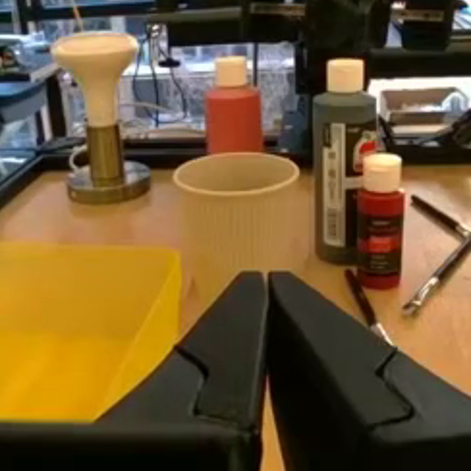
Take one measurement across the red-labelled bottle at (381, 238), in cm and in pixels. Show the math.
Actual span ~ 10.3 cm
Edge pixels: (381, 153), (381, 288)
Span in the image = 288 - 153 = 135 px
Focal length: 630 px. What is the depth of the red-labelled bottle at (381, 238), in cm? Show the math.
Distance = focal length * actual span / span in the image = 630 * 10.3 / 135 = 48.1 cm
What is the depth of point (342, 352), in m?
0.074
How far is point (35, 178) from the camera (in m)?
0.779
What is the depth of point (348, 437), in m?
0.062
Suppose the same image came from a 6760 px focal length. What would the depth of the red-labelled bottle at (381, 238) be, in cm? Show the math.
Distance = focal length * actual span / span in the image = 6760 * 10.3 / 135 = 515.8 cm
